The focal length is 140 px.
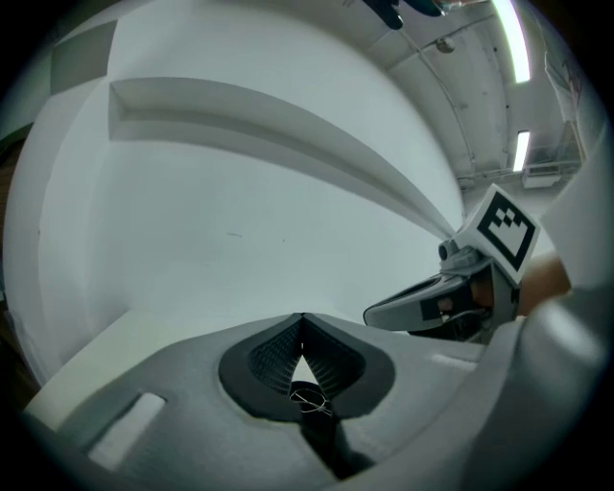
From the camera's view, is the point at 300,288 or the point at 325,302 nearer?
the point at 300,288

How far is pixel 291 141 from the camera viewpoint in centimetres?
52.3

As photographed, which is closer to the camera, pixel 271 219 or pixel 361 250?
pixel 271 219

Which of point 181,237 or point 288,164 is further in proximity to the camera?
point 288,164

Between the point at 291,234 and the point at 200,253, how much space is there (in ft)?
1.031

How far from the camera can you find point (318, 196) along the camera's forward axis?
0.591 metres

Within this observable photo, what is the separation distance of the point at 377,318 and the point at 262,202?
47.5cm

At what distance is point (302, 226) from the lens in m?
0.559

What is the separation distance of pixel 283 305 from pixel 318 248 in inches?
10.40

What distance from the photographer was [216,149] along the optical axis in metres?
0.395

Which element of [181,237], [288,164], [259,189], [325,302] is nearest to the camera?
[181,237]

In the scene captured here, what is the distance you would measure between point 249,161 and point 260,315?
55.8 cm

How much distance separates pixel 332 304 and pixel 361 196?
567 mm

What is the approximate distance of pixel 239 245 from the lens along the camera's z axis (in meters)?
0.450

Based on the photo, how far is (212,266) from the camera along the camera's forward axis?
0.408 metres

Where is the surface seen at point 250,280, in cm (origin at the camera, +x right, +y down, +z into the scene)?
(-18.9, 12.6, 46.8)

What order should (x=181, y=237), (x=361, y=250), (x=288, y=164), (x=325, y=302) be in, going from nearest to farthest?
(x=181, y=237), (x=288, y=164), (x=325, y=302), (x=361, y=250)

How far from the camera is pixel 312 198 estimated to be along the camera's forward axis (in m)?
0.577

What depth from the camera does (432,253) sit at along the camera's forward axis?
4.337ft

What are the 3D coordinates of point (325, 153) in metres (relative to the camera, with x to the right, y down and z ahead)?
(0.090, -0.418, 0.603)

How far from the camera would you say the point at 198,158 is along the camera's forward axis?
0.369 metres

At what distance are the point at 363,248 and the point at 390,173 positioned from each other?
0.443 m

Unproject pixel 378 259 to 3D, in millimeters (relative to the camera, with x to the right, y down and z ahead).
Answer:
(423, 91, 792)
